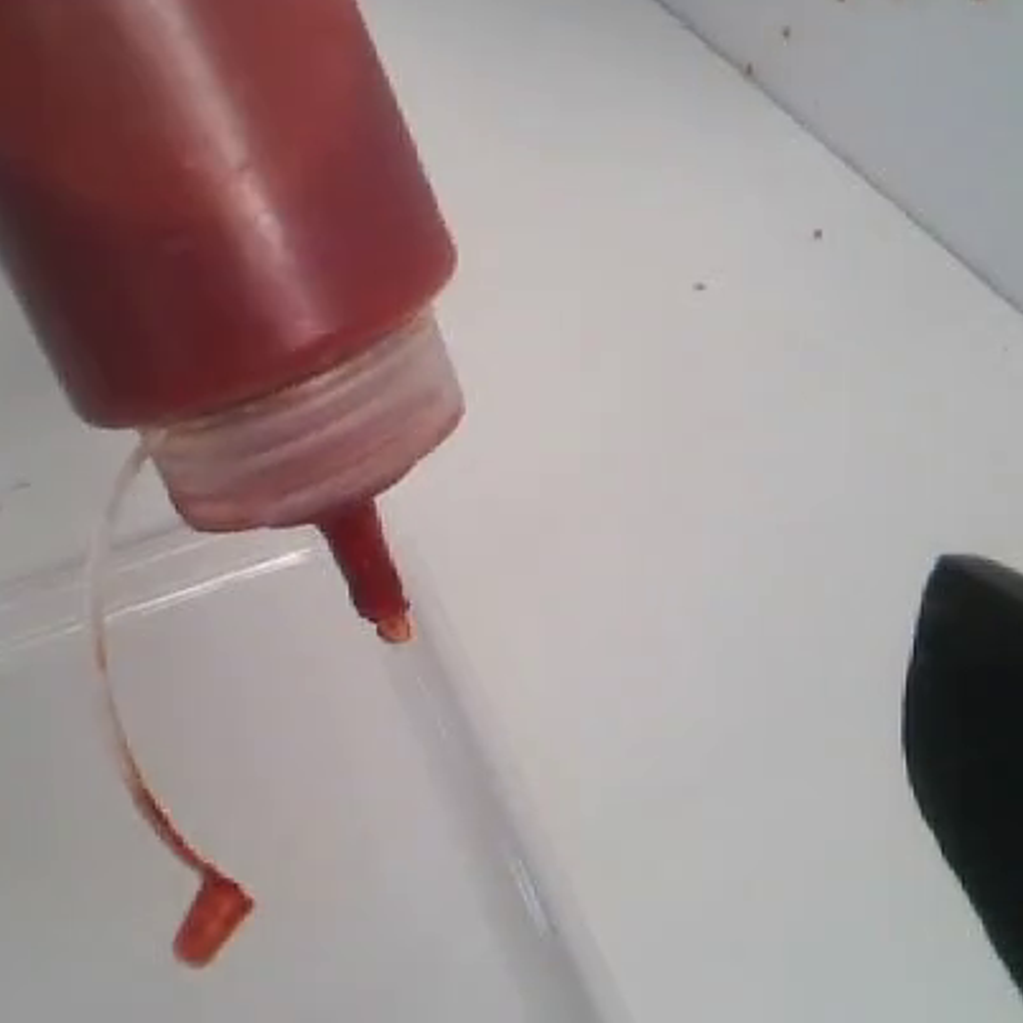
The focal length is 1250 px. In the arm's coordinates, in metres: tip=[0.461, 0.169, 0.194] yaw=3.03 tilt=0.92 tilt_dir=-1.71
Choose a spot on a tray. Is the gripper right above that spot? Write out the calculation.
Tray: pixel (329, 846)
Where the gripper would land: (326, 973)
Gap right in the picture ≈ 0.000 m
Gap up in the picture ≈ 0.028 m
Picture right, in the arm's axes = (cos(yaw), sin(yaw)) = (cos(3.03), sin(3.03)) = (-0.994, 0.111)
Picture up, in the arm's axes = (-sin(yaw), cos(yaw)) = (-0.111, -0.994)
Move = gap right · picture right + gap up · picture up = 0.000 · (-0.994, 0.111) + 0.028 · (-0.111, -0.994) = (-0.003, -0.028) m
Target = tip + move = (0.461, 0.169) + (-0.003, -0.028) = (0.458, 0.141) m
Length of the move = √((-0.003)² + (-0.028)²) = 0.028 m
Lined up (within 0.02 m)? 0.028 ≥ 0.02, so no
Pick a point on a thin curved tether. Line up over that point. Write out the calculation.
Thin curved tether: pixel (103, 670)
Where the gripper would land: (326, 973)
Gap right in the picture ≈ -0.061 m
Gap up in the picture ≈ 0.072 m
Picture right, in the arm's axes = (cos(yaw), sin(yaw)) = (cos(3.03), sin(3.03)) = (-0.994, 0.111)
Picture up, in the arm's axes = (-sin(yaw), cos(yaw)) = (-0.111, -0.994)
Move = gap right · picture right + gap up · picture up = -0.061 · (-0.994, 0.111) + 0.072 · (-0.111, -0.994) = (0.053, -0.078) m
Target = tip + move = (0.461, 0.169) + (0.053, -0.078) = (0.514, 0.091) m
Length of the move = √(0.053² + (-0.078)²) = 0.094 m
Lined up before moving (within 0.02 m)? 0.094 ≥ 0.02, so no
